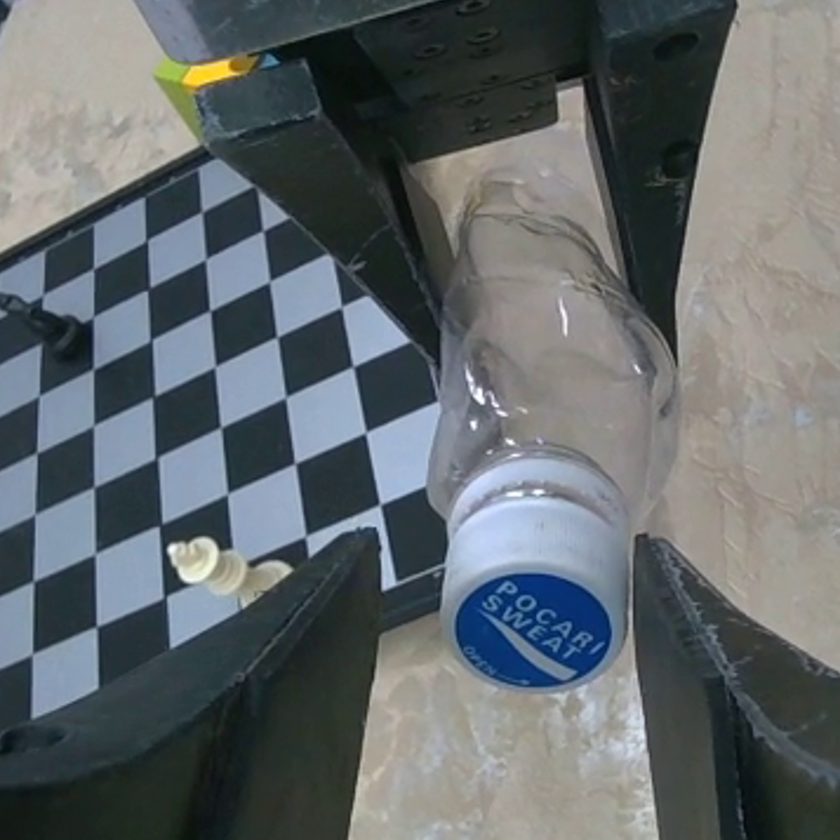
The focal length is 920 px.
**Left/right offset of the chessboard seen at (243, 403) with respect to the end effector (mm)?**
Something like 135 millimeters to the left.

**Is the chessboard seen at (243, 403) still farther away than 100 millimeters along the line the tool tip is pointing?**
yes

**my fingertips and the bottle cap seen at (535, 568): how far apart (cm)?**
About 1.3 centimeters straight-line.

